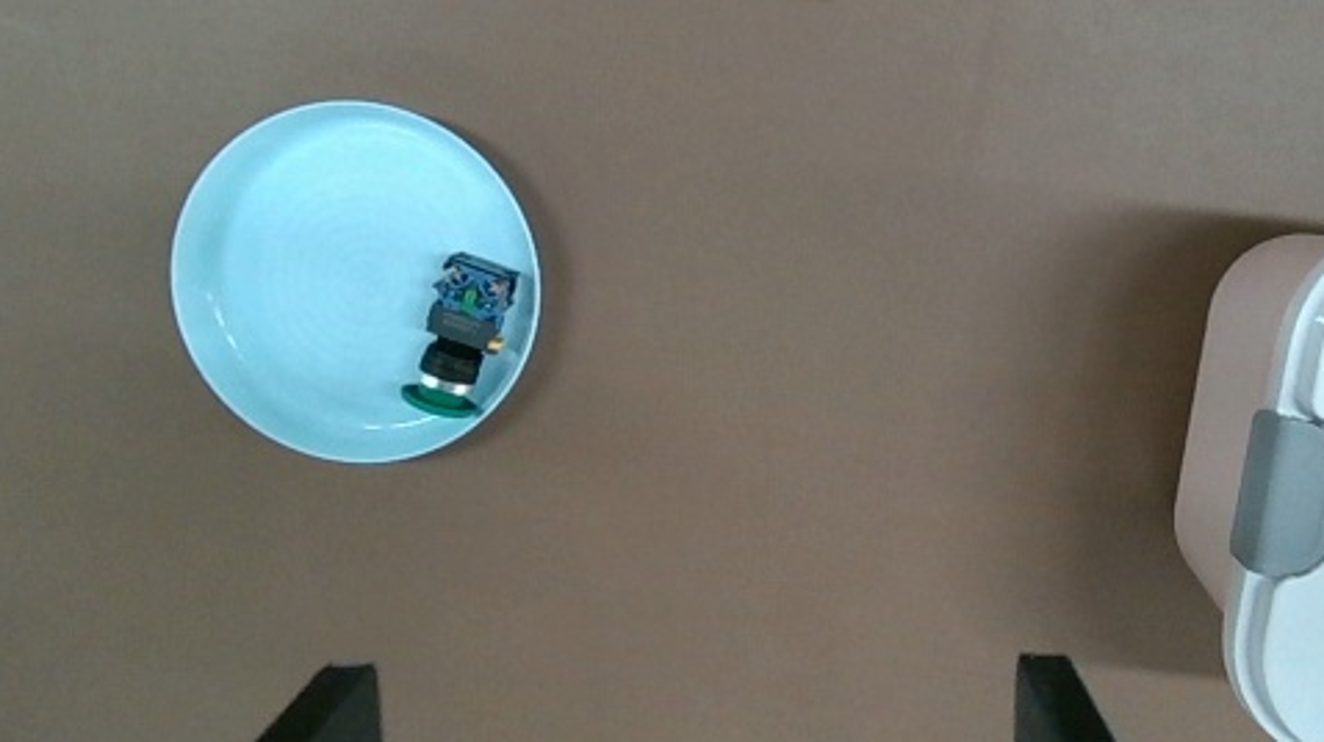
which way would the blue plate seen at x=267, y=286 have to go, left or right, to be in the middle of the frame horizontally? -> right
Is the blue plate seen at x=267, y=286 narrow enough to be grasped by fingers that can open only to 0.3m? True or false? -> true
